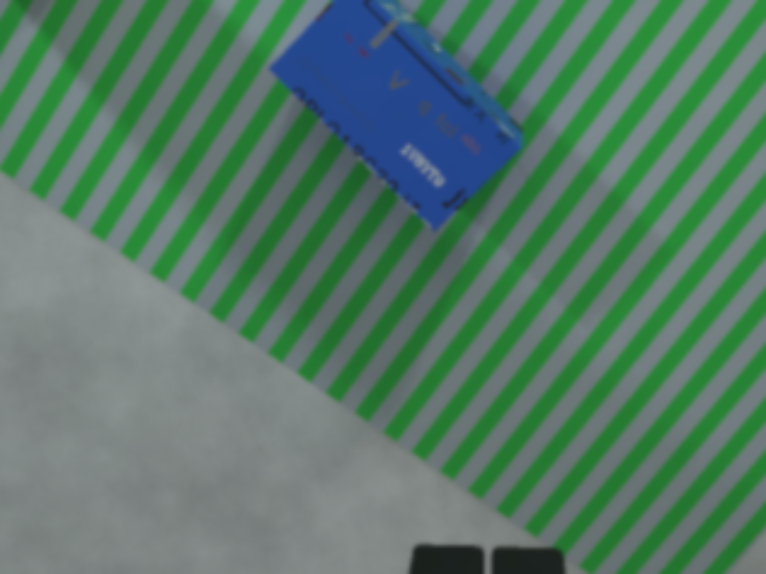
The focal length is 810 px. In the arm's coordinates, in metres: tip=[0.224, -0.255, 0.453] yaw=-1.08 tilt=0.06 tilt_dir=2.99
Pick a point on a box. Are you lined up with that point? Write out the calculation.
Box: at (398, 100)
Spot straight below the gripper: (520, 164)
Error right in the picture ≈ -0.058 m
Error up in the picture ≈ 0.040 m
Picture right, in the arm's axes = (cos(yaw), sin(yaw)) = (cos(-1.08), sin(-1.08)) = (0.471, -0.882)
Picture up, in the arm's axes = (-sin(yaw), cos(yaw)) = (0.882, 0.471)
Move = error right × picture right + error up × picture up = -0.058 × (0.471, -0.882) + 0.040 × (0.882, 0.471) = (0.008, 0.070) m
New position = tip + move = (0.224, -0.255) + (0.008, 0.070) = (0.232, -0.185) m
Distance to move = √(0.008² + 0.070²) = 0.070 m
Lined up (within 0.02 m)? 0.070 ≥ 0.02, so no
